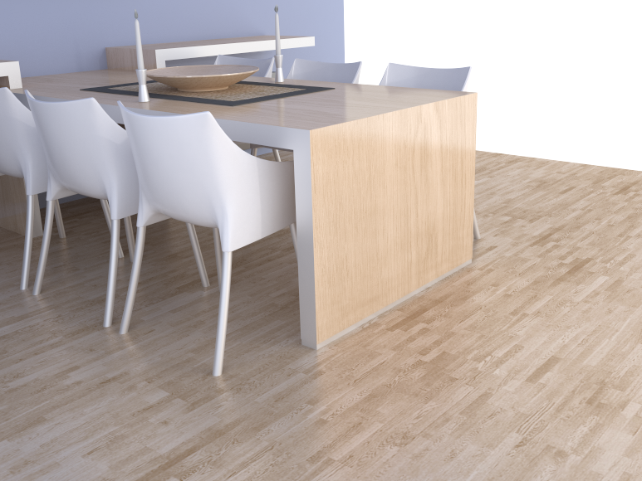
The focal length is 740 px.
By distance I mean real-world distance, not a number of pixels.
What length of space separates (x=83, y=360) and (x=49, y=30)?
2.28m

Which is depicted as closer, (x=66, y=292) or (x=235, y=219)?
(x=235, y=219)

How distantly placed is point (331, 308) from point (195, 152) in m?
0.68

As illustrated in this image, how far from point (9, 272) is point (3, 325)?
0.57 m

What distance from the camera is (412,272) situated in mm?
2753

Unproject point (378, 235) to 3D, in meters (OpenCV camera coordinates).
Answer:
(0.20, -0.02, 2.54)

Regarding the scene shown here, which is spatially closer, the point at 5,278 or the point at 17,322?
the point at 17,322

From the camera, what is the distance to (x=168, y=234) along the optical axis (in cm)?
360

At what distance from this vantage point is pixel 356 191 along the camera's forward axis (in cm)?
240

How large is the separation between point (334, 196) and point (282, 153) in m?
3.12

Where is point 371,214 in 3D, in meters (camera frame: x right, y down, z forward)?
(0.17, -0.09, 2.48)

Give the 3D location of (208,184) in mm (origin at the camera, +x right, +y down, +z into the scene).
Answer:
(-334, -166, 2183)

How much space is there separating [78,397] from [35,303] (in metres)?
0.80

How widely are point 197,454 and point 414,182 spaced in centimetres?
126

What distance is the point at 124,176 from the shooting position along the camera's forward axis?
2.58 meters

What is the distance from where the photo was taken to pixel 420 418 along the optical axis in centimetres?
200

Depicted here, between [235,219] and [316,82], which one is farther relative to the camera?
[316,82]

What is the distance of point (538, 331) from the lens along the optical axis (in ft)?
8.11

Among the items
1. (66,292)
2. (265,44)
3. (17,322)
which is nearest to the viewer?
(17,322)

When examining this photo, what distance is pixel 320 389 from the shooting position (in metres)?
2.16

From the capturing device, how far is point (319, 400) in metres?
2.10

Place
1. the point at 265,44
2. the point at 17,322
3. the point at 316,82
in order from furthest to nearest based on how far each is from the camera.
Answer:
the point at 265,44 → the point at 316,82 → the point at 17,322

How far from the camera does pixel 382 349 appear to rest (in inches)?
93.9
